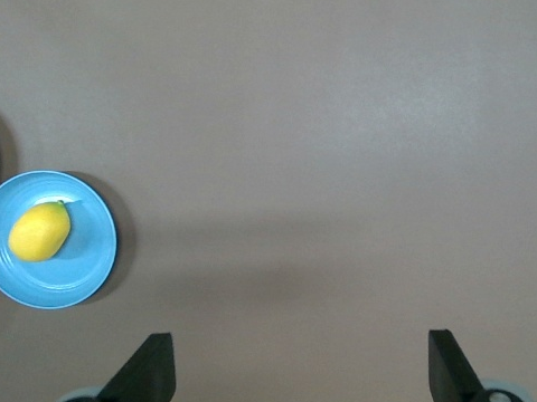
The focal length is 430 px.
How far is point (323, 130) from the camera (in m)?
0.613
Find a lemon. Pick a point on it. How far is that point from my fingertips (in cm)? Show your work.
Where the fingertips would meet: pixel (303, 336), depth ≈ 16.4 cm
Lemon: pixel (38, 231), depth ≈ 56.2 cm
Ahead = object depth - fingertip depth = 56.2 - 16.4 = 39.8 cm
Right of the fingertips ≈ -37.3 cm
Down from the fingertips ≈ 0.9 cm
Total distance = √(ahead² + right² + down²) = √(39.8² + (-37.3)² + 0.9²) = 54.6 cm
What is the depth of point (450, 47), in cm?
60.3
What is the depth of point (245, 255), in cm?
62.7
